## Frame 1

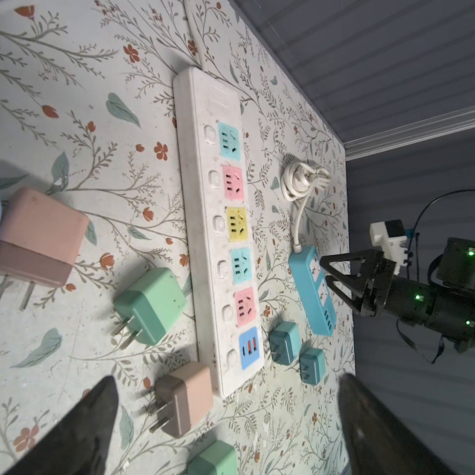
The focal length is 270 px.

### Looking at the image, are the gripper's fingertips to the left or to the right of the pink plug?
right

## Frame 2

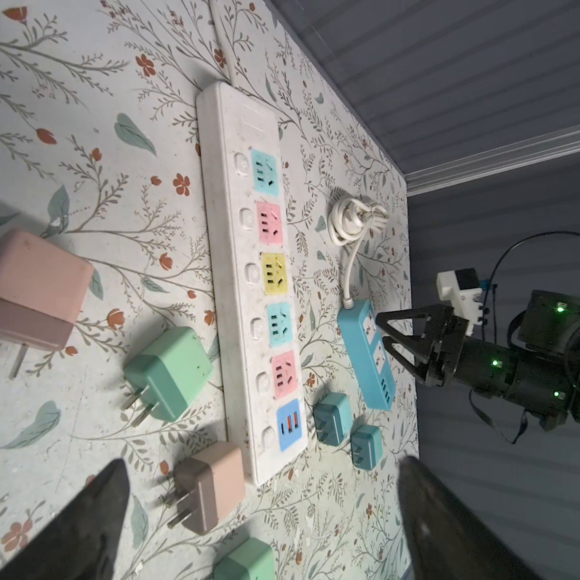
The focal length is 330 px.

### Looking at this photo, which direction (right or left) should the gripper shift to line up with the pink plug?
left

